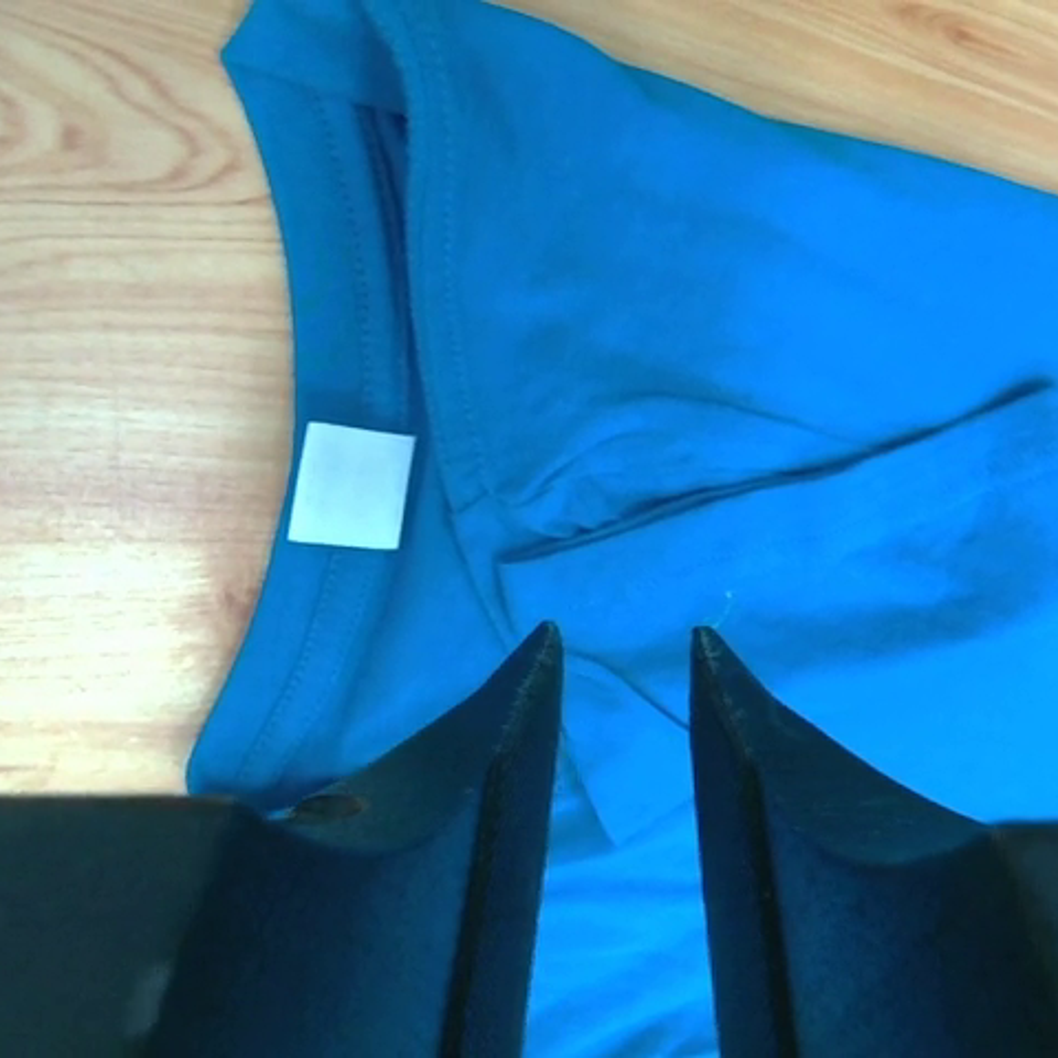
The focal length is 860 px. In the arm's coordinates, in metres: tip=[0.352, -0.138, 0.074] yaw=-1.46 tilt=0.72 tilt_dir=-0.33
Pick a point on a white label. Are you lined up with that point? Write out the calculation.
White label: pixel (353, 472)
Spot straight below the gripper: (537, 571)
Offset right in the image ≈ -0.040 m
Offset up in the image ≈ 0.026 m
Image right, in the arm's axes = (cos(yaw), sin(yaw)) = (cos(-1.46), sin(-1.46)) = (0.111, -0.994)
Image up, in the arm's axes = (-sin(yaw), cos(yaw)) = (0.994, 0.111)
Move = offset right · image right + offset up · image up = -0.040 · (0.111, -0.994) + 0.026 · (0.994, 0.111) = (0.021, 0.043) m
Target = tip + move = (0.352, -0.138) + (0.021, 0.043) = (0.373, -0.095) m
Distance to move = √(0.021² + 0.043²) = 0.048 m
Lined up (within 0.02 m)? 0.048 ≥ 0.02, so no
